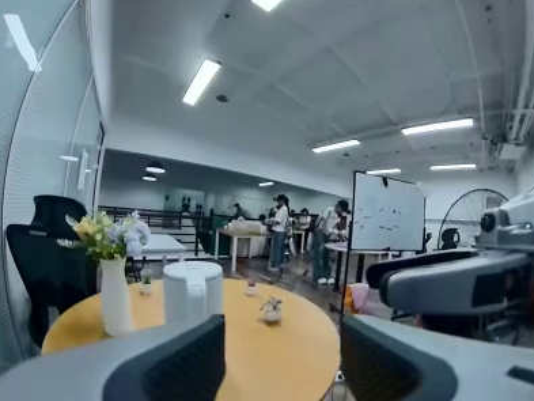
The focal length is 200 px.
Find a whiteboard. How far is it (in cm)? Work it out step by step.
Pixel: (387, 214)
Opposite edges: (385, 250), (391, 179)
Apparent size = √((391 - 385)² + (250 - 179)²) = 71 px
Physical size ≈ 80.1 cm
Distance from the camera = focal length · physical size / apparent size = 200 · 80.1 / 71 = 225.6 cm
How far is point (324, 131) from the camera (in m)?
4.77
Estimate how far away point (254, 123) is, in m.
4.40
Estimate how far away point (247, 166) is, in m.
4.45
